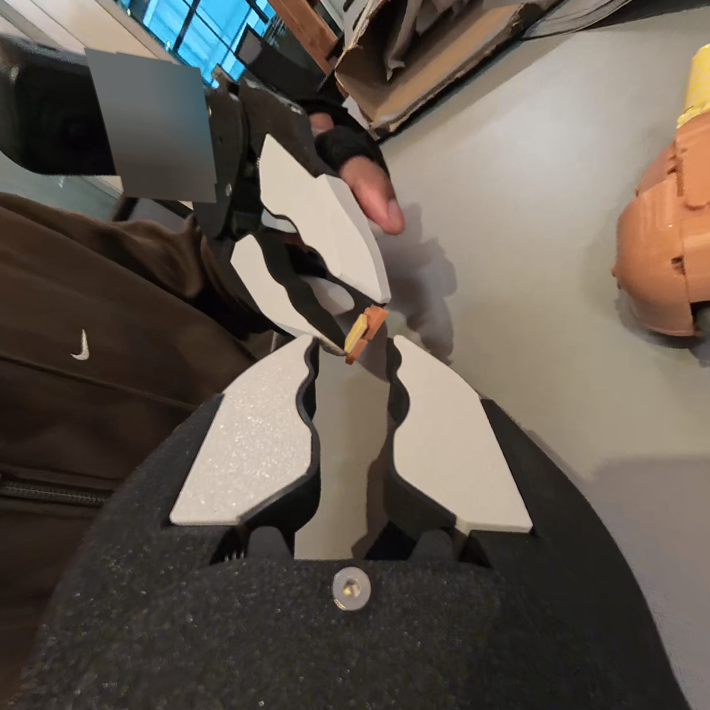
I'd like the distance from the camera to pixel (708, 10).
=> roughly 6.5 inches
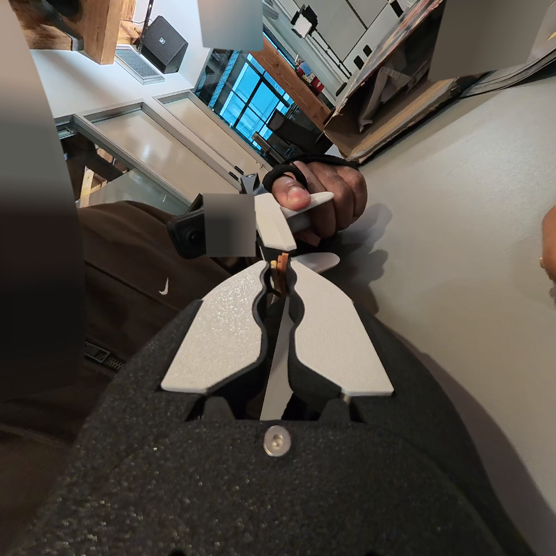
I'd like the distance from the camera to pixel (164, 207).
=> roughly 96.2 inches
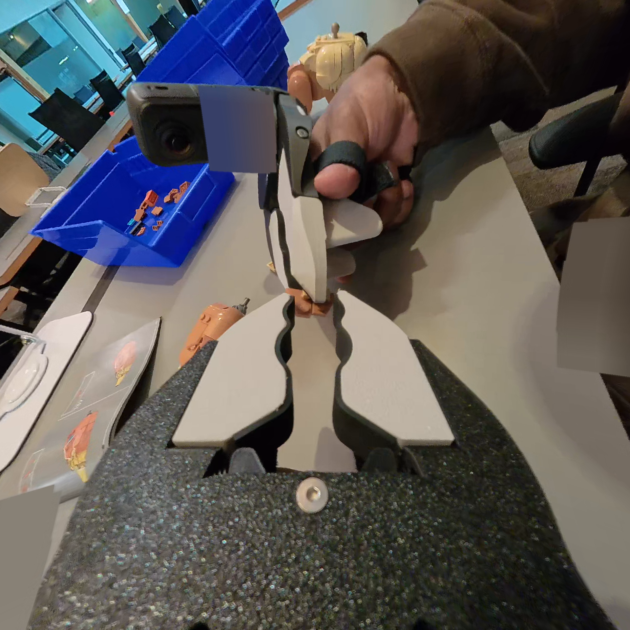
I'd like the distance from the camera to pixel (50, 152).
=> roughly 181.2 inches
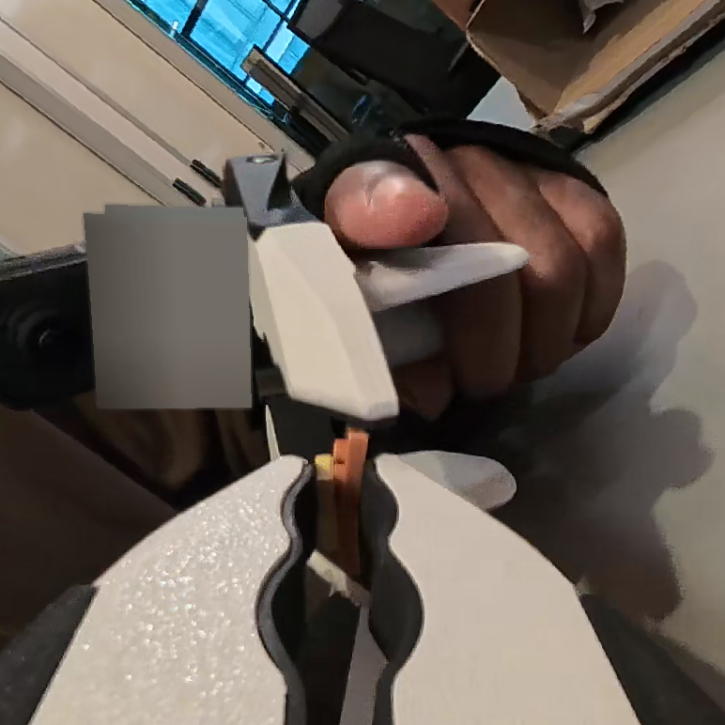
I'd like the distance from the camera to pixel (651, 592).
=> roughly 7.1 inches
